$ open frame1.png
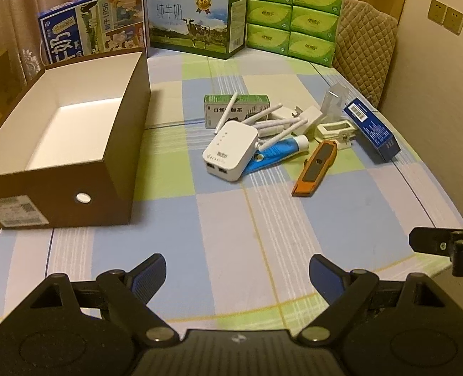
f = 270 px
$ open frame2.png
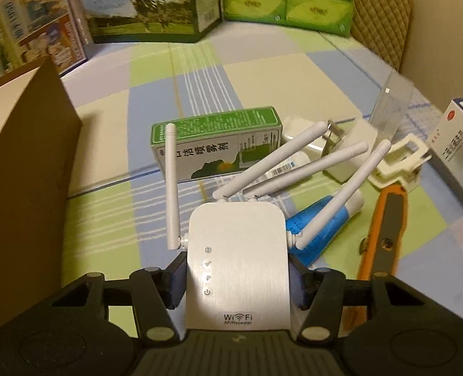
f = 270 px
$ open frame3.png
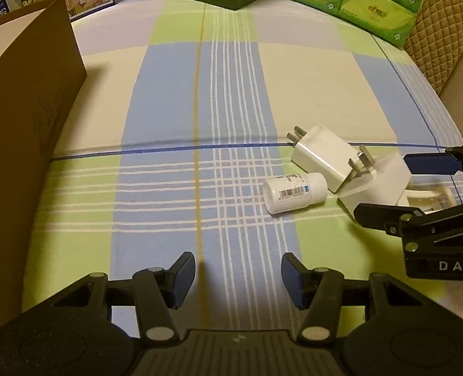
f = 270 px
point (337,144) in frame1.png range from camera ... 45cm.
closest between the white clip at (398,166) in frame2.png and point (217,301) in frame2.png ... Point (217,301) in frame2.png.
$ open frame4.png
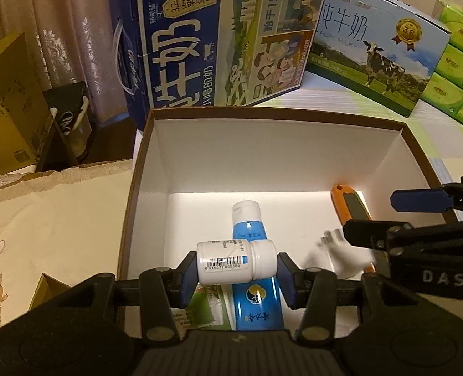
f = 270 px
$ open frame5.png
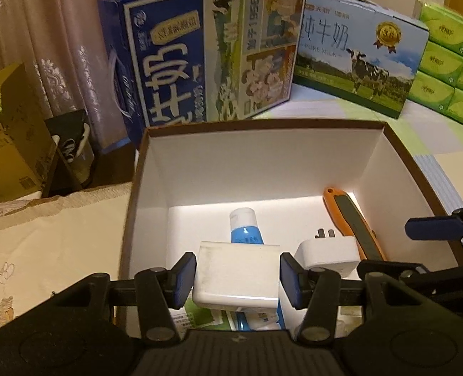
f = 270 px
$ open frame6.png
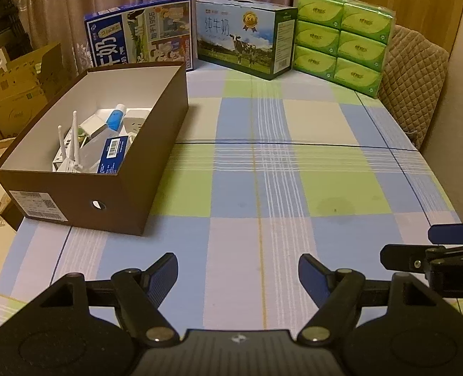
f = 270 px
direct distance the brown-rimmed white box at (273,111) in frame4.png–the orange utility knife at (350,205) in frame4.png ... 14cm.
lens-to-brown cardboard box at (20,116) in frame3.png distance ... 16cm.
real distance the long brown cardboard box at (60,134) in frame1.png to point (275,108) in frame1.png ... 43cm.
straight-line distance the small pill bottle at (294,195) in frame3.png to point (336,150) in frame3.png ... 6cm.
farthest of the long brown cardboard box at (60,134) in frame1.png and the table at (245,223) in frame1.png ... The long brown cardboard box.
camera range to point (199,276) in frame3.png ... 18cm.
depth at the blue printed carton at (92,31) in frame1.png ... 51cm.
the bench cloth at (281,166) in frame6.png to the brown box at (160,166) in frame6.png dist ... 20cm.
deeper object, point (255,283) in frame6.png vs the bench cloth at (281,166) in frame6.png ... The bench cloth at (281,166) in frame6.png.
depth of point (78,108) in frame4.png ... 110cm.
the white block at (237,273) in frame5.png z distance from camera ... 14cm.
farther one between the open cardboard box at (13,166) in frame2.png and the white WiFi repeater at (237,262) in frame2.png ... The open cardboard box.
